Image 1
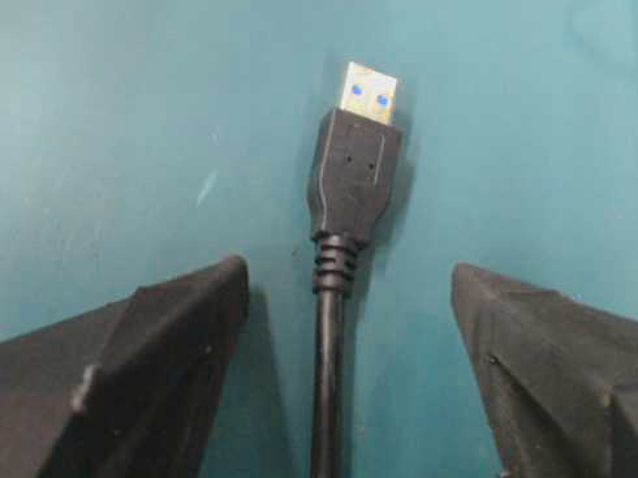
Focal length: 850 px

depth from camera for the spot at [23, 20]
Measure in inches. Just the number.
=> 6
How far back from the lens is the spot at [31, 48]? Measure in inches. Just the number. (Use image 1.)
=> 6
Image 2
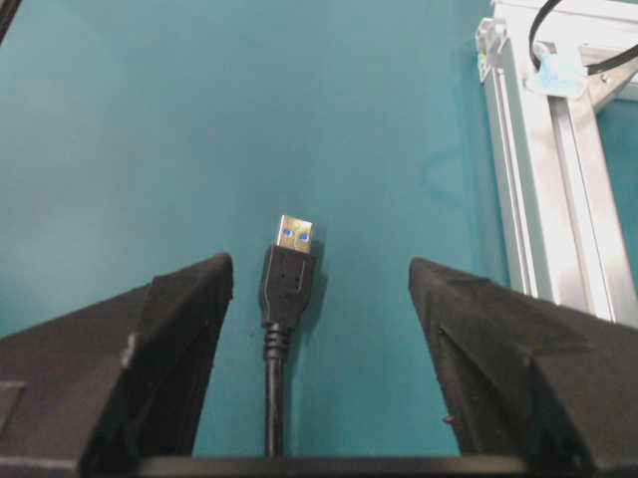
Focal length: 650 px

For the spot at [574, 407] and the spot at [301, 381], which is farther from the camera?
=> spot at [301, 381]
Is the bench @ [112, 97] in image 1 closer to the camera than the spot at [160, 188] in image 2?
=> yes
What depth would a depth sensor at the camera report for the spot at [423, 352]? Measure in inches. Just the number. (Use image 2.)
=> 8
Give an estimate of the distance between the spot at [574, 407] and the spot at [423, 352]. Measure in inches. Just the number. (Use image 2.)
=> 6
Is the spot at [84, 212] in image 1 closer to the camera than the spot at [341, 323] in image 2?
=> yes
